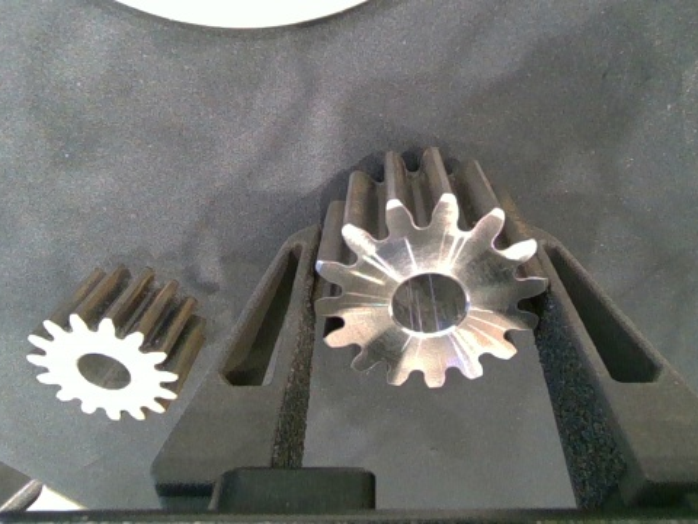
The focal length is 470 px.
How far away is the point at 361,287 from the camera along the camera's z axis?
0.100m

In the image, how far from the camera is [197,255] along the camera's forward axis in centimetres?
14.2

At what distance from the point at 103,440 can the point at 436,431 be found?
132mm

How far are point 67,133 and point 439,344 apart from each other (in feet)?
0.352

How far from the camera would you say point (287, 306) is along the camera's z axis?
0.098m

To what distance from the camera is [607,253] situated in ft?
0.424

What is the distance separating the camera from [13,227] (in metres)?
0.142

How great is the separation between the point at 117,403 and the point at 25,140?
0.077 metres

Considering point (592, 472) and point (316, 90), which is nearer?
point (592, 472)

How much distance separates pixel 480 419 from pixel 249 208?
0.112 metres

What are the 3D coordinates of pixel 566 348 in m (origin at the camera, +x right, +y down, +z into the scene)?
(0.041, 0.016, 0.086)

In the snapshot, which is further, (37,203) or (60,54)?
(37,203)

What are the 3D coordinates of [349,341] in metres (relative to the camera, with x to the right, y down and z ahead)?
(0.000, 0.018, 0.106)

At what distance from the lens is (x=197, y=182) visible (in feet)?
0.422

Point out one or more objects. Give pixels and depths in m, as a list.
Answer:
- smaller gear (74, 344): 0.130 m

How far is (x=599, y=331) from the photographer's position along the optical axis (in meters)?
0.087

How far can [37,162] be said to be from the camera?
0.130 m

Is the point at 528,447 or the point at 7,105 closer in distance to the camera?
the point at 7,105
